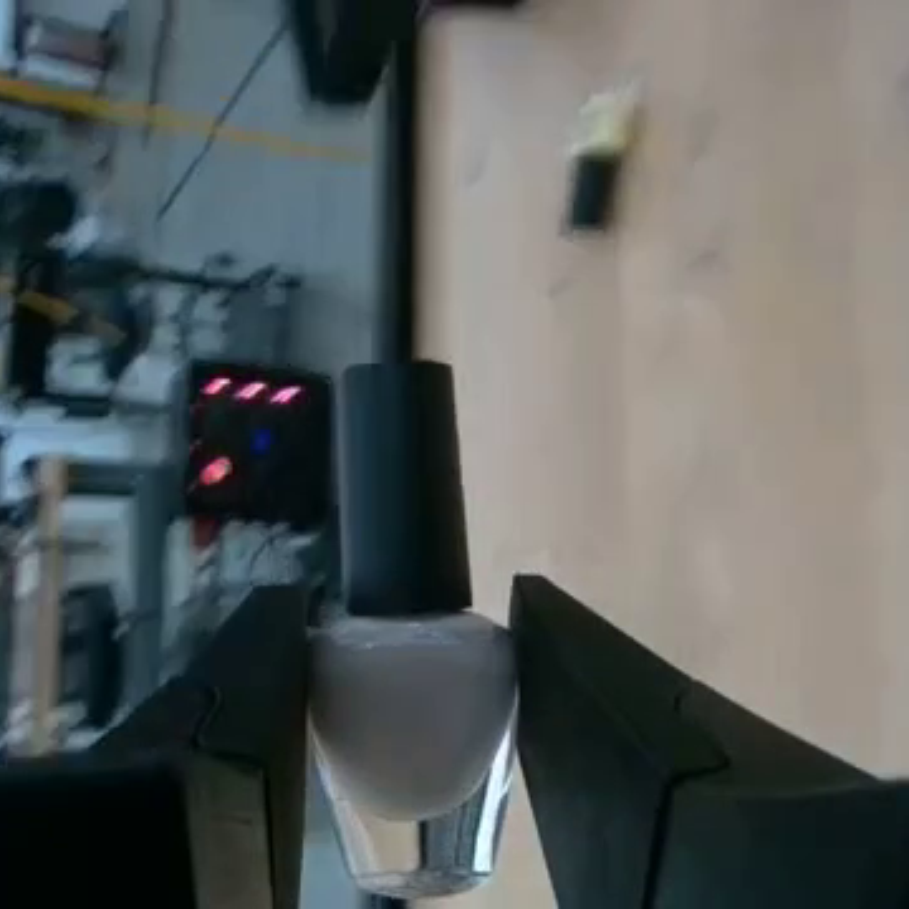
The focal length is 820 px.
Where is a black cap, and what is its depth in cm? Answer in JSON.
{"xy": [407, 564], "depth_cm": 9.6}
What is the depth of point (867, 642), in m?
0.228
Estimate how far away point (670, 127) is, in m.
0.309
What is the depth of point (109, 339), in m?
3.050
